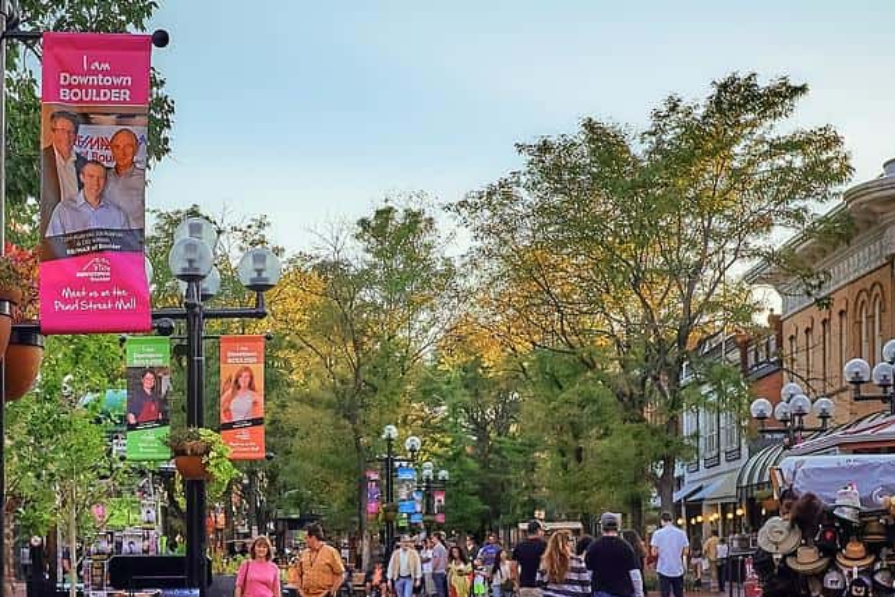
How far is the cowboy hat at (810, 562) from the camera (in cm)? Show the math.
Endpoints: (785, 560), (830, 560)
True size ≈ 38.4 cm
Size in pixels = 830 − 785 = 45 px
Focal length ≈ 1840 px
Distance = focal length × true size / size in pixels = 1840 × 38.4 / 45 = 1570.1 cm
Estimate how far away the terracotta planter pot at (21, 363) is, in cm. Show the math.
Endpoints: (29, 325), (16, 401)
True size ≈ 37.5 cm
Size in pixels = √((29 − 16)² + (401 − 325)²) = 77 px
Distance = focal length × true size / size in pixels = 1840 × 37.5 / 77 = 896.1 cm
